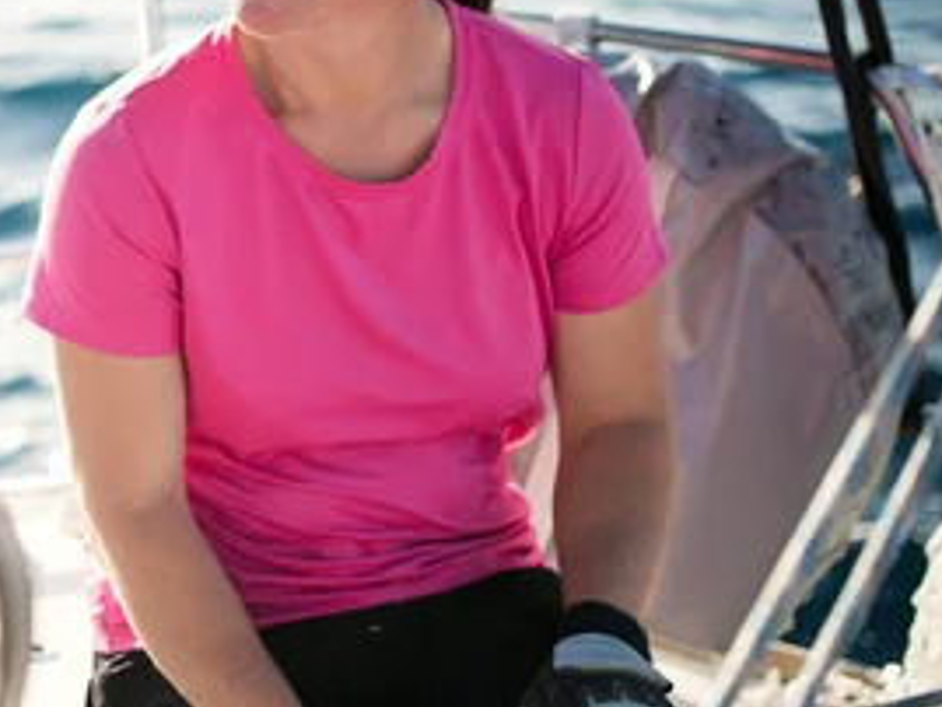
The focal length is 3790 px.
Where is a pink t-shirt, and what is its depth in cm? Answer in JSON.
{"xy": [348, 306], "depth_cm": 266.1}
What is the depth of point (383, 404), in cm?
266.8
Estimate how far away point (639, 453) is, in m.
2.764
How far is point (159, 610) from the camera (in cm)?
260.3
